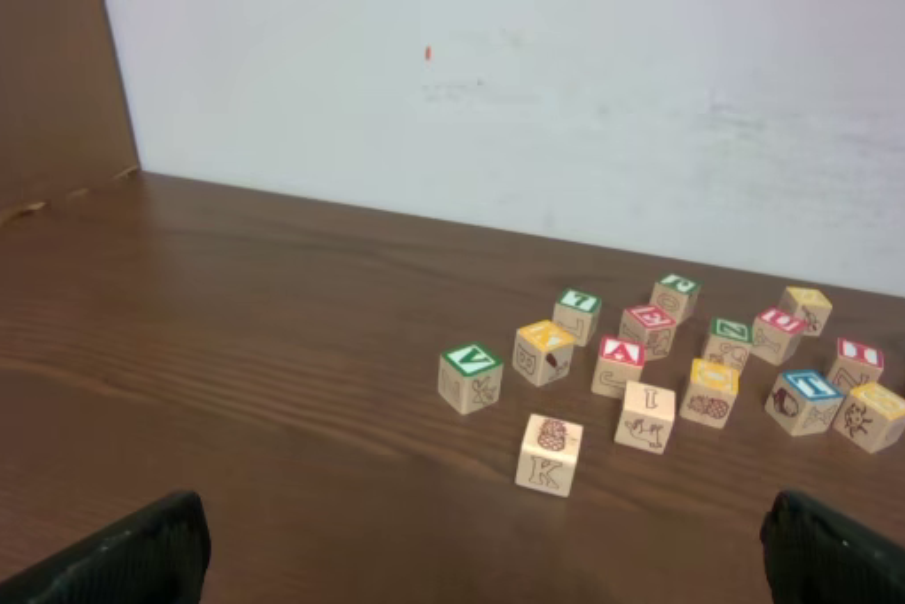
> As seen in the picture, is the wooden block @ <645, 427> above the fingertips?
yes
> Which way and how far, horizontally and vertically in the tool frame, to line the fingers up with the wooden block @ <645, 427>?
right: 9.8 centimetres and down: 13.7 centimetres
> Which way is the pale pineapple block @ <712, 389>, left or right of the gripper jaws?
right
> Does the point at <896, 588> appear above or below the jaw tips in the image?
below
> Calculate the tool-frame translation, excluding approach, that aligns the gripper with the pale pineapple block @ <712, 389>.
right: 14.7 centimetres and down: 12.9 centimetres
